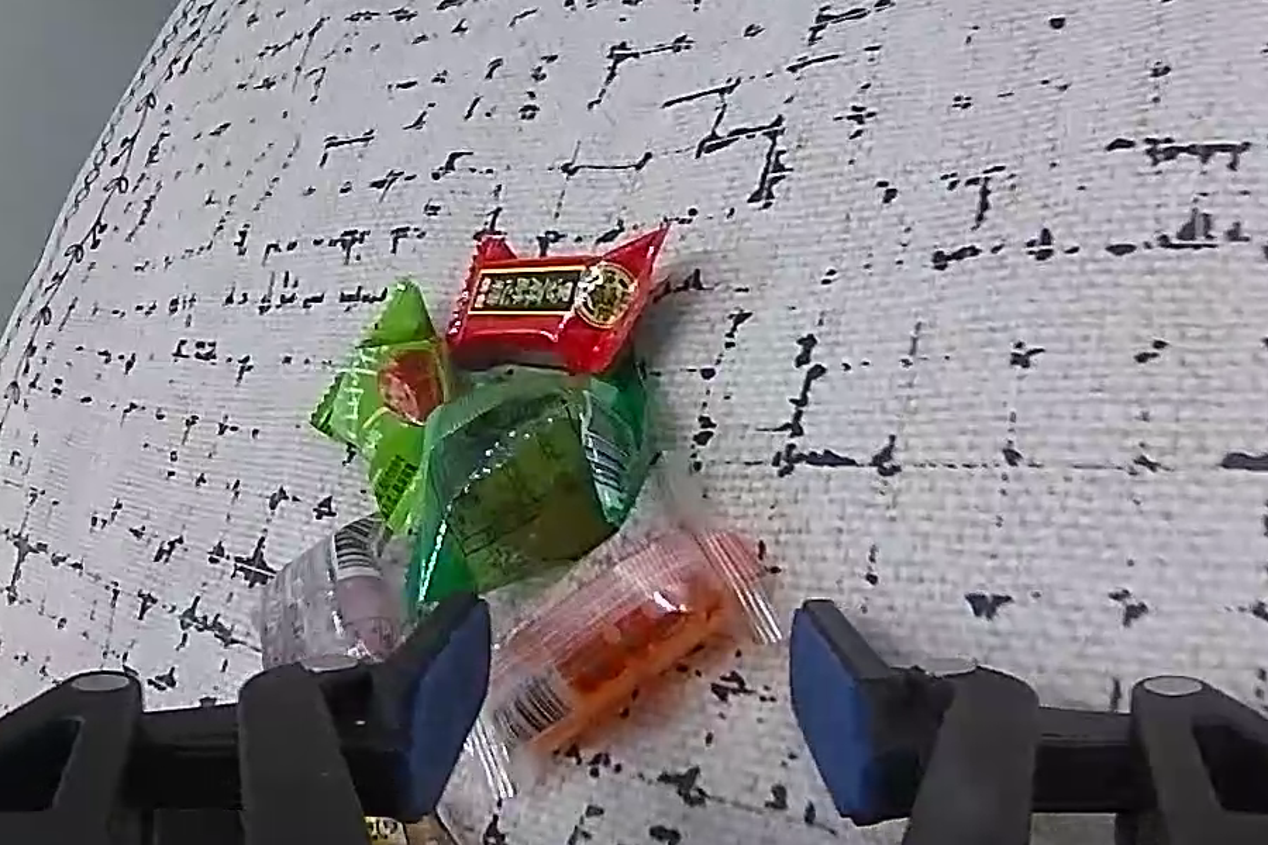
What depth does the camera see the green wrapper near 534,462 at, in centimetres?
18.6cm

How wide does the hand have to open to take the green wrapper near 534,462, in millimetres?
43mm

